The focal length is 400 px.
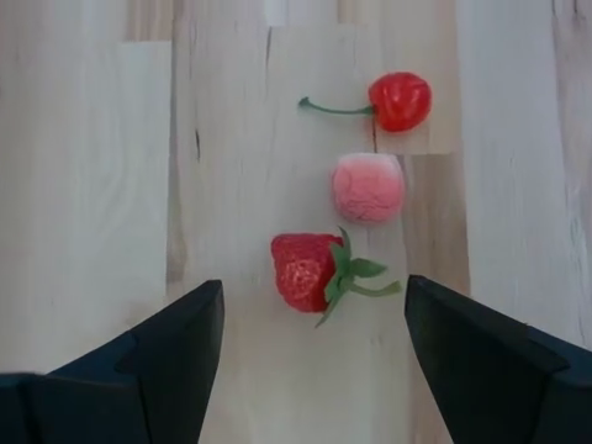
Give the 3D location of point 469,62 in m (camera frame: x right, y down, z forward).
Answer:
(0.079, -0.073, 0.186)

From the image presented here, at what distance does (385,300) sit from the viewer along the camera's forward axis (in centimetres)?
17.3

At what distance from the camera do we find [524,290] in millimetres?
174

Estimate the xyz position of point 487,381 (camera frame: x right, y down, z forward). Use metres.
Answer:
(0.034, 0.028, 0.072)

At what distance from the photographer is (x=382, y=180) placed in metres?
0.155

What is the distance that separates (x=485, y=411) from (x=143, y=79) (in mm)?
181

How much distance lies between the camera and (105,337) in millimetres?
168

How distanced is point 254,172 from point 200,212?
0.030 m

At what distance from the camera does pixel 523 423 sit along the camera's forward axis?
0.209 feet

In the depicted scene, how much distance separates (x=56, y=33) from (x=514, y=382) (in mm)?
223

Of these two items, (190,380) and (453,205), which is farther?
(453,205)

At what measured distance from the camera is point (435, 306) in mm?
89

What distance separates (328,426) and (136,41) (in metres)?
0.193

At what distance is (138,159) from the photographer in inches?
6.99

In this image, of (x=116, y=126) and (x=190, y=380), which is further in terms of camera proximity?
(x=116, y=126)

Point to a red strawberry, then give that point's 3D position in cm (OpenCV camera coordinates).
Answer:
(307, 271), at (0.4, 1.8, 14.5)

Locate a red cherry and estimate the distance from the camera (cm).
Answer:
(401, 101), 16.4 cm

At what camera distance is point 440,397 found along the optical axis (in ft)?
0.290
